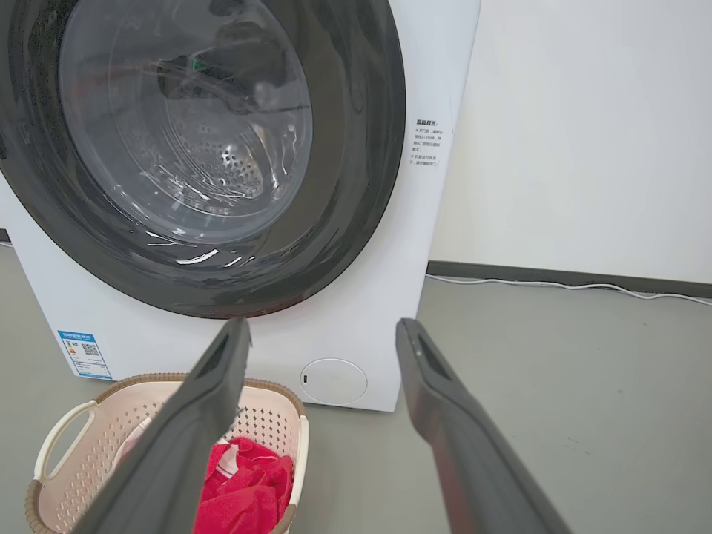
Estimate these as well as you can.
Input: Depth check: which is nearer the camera, pixel (163, 49) or pixel (709, 393)?
Output: pixel (163, 49)
Input: What depth would a depth sensor at the camera report for pixel (460, 158) in inches?
Output: 36.5
Input: Please determine how far apart pixel (460, 158) and pixel (709, 393) are. (in inches)
Output: 26.9
